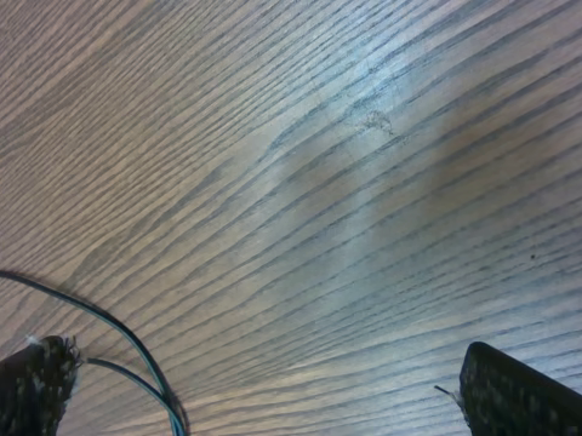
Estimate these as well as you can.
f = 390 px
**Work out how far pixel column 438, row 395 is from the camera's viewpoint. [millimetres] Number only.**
206

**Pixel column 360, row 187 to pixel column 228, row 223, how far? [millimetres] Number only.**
74

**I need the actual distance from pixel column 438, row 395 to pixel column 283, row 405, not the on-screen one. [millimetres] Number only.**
89

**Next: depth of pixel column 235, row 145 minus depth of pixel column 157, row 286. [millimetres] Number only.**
-40

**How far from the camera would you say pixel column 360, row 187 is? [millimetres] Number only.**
189

